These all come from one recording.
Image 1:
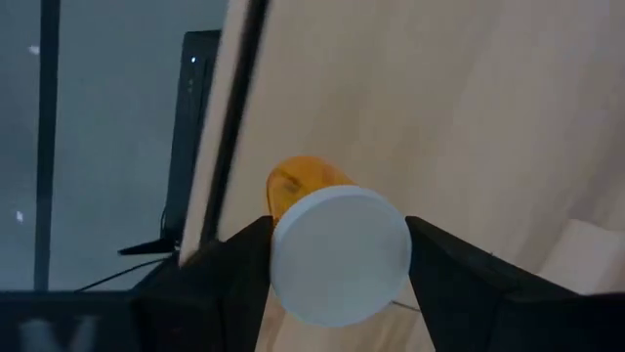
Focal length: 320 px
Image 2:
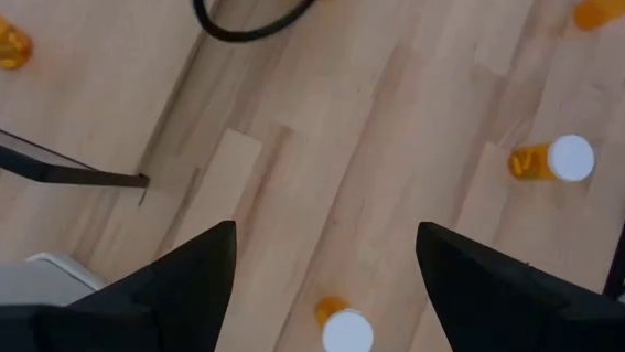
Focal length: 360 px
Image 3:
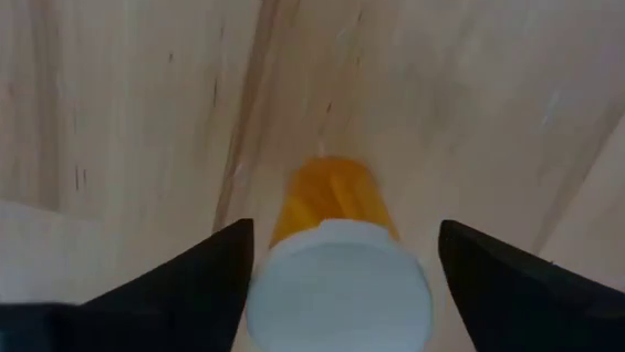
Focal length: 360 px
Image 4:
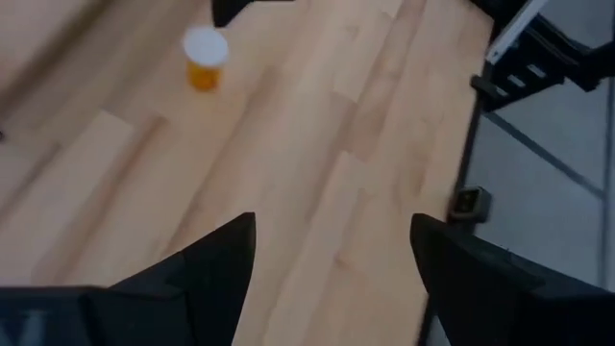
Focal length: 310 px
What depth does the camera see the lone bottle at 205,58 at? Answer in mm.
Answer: 322 mm.
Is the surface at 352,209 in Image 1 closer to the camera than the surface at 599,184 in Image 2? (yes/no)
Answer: Yes.
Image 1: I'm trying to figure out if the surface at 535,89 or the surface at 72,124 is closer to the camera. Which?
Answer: The surface at 535,89.
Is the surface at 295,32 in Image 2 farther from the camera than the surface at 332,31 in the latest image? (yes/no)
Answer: No.
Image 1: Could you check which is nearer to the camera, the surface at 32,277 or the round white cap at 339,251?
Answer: The round white cap at 339,251.
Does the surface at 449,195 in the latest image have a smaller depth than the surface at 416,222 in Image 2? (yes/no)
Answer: No.
